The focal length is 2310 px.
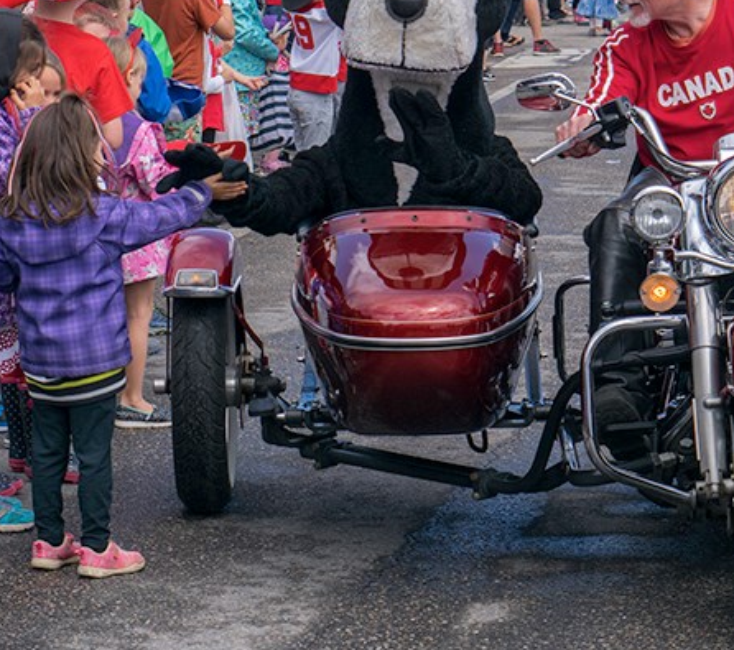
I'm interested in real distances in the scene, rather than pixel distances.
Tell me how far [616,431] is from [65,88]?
93.7 inches

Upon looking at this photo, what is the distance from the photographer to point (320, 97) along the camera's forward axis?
1191 cm

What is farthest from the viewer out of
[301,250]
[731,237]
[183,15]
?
[183,15]

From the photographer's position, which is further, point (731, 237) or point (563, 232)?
point (563, 232)

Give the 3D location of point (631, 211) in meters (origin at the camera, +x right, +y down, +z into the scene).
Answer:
(0.65, -0.28, 5.71)

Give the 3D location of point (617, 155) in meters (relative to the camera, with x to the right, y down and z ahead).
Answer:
(1.59, -1.08, 14.60)

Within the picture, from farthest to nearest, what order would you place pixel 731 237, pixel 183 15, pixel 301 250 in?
pixel 183 15, pixel 301 250, pixel 731 237

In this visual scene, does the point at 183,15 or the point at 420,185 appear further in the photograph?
the point at 183,15

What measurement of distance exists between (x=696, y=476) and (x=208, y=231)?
1.81 meters

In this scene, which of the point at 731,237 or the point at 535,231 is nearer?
the point at 731,237

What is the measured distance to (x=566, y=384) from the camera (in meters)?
6.09

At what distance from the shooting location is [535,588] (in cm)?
602

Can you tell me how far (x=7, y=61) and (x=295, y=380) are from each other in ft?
7.30

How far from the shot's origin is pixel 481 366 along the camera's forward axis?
6.03m

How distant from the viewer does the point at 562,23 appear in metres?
25.8

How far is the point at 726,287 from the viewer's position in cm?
565

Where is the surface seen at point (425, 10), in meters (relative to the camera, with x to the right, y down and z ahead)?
(0.17, -0.91, 6.68)

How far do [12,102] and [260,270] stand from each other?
4167 mm

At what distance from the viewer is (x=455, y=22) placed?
265 inches

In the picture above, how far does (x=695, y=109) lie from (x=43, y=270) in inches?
72.5

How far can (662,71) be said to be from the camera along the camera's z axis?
6400 millimetres

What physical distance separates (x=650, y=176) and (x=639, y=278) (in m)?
0.29

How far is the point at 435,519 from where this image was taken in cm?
672
